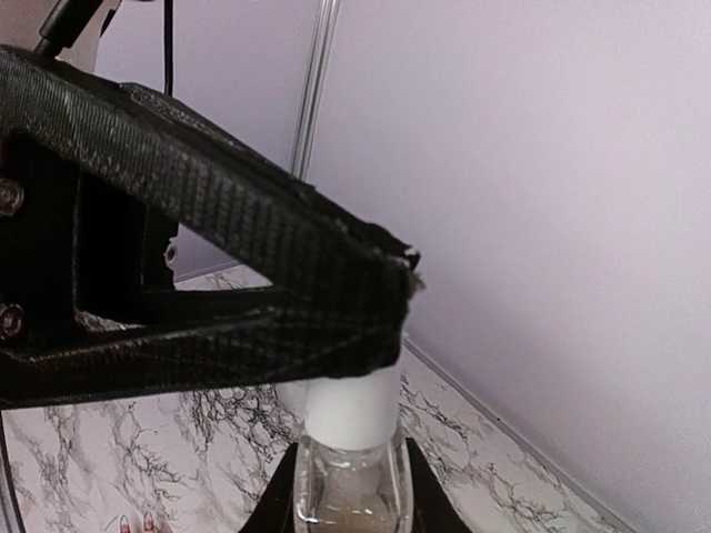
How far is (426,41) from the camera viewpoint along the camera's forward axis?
1.884 feet

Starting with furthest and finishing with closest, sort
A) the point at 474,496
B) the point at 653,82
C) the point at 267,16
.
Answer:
the point at 267,16 > the point at 474,496 > the point at 653,82

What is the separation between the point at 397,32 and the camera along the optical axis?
2.000ft

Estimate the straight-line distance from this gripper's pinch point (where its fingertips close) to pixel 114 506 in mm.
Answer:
464

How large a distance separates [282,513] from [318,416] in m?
0.021

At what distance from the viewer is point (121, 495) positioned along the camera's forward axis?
368 mm

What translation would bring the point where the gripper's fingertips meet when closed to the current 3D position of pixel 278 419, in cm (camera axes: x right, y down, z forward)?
(-10.1, 18.1, 44.0)

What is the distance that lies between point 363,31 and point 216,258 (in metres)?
0.577

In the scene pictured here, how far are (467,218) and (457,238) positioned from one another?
40 millimetres

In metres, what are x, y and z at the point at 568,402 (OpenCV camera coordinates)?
(0.359, 0.225, 0.518)

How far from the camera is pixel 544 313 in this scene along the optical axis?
1.740 feet

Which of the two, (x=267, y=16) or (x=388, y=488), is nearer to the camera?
(x=388, y=488)

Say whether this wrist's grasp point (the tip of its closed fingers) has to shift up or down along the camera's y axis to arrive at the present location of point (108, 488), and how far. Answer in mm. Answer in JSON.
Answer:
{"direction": "down", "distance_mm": 239}

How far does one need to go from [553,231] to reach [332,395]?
1.750ft

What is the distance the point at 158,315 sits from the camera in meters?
0.078

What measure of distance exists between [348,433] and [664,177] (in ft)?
1.693

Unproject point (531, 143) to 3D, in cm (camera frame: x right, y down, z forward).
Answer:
(27.0, -17.3, 49.2)

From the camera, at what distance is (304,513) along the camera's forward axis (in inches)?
2.47

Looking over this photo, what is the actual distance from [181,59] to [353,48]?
33.9 centimetres

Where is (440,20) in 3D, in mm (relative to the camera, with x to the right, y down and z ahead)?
(159, -407, 541)

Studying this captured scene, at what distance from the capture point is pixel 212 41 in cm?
58.8

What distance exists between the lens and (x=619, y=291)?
43.4 centimetres

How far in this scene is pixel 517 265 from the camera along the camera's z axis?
0.553 metres

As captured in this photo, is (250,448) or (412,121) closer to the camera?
(250,448)

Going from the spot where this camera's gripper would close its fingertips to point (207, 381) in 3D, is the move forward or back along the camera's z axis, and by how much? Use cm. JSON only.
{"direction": "back", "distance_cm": 4.1}

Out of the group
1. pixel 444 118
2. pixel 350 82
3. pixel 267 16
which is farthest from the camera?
pixel 350 82
